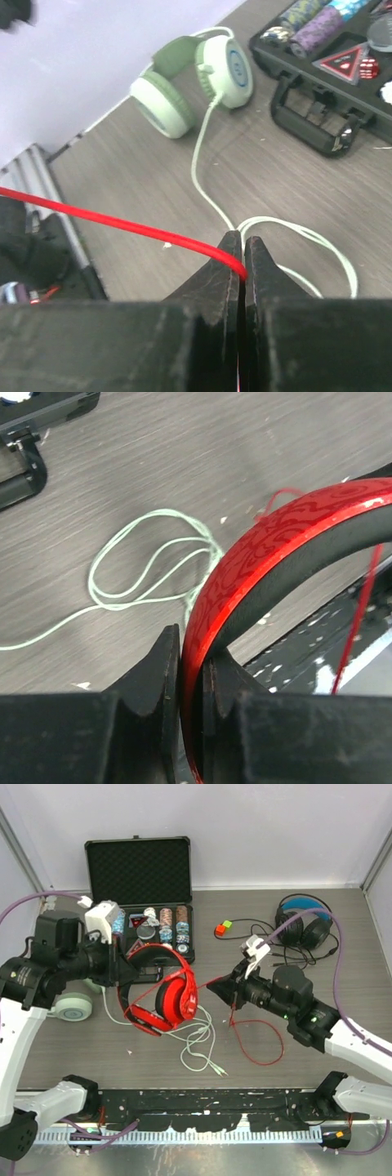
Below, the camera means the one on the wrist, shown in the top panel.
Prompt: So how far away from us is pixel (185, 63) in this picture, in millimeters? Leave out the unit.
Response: 641

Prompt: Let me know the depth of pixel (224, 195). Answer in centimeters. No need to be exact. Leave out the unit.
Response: 46

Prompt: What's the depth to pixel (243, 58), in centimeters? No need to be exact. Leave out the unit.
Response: 52

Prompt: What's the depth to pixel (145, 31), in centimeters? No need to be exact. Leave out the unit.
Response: 71

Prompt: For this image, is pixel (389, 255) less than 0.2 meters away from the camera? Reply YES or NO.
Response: NO

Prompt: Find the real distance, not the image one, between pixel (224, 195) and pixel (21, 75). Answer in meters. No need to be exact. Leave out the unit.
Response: 0.44

